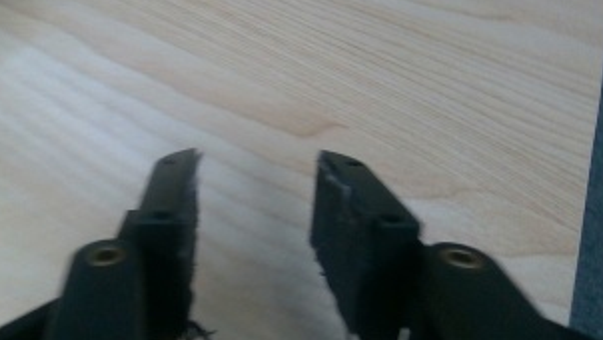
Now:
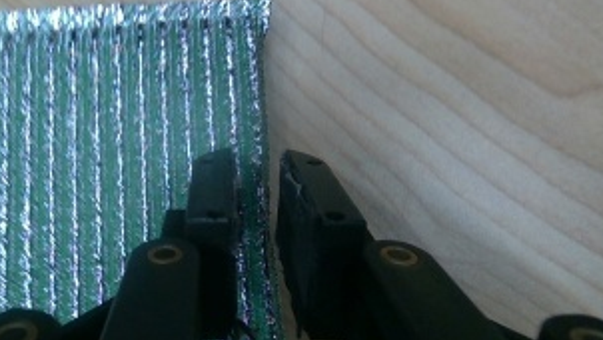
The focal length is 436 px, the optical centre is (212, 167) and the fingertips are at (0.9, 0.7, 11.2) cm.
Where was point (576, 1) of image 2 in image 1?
[298, 70]
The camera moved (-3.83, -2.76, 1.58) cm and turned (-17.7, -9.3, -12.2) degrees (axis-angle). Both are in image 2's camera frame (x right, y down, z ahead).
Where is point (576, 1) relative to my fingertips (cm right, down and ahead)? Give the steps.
In image 1: (298, 70)
Lens distortion: small
Corrected for the turn = (298, 70) rotated by (17.7, 9.3, 12.2) degrees = (429, -63)
Shift in x = 429 - 576 = -147 px
Pixels from centre = 429 - 212 = 217 px
Depth = (focal length * move right - pixels from centre * move ahead) / shift = (436 * (-3.83) - 217 * 1.58) / (-147) = (-1669.88 - 342.86) / (-147) = -2012.74 / (-147) = 13.7 cm
Right of the camera = (x - centre x) * depth / focal length = (576 - 212) * 13.7 / 436 = 11.4 cm
Down from the camera = (y - centre y) * depth / focal length = (1 - 167) * 13.7 / 436 = -5.2 cm
From the fingertips = (right, down, depth) - fingertips = (11.4, -5.2, 13.7) - (0.9, 0.7, 11.2) = (10.5, -5.9, 2.5) cm
Between the fingers? no
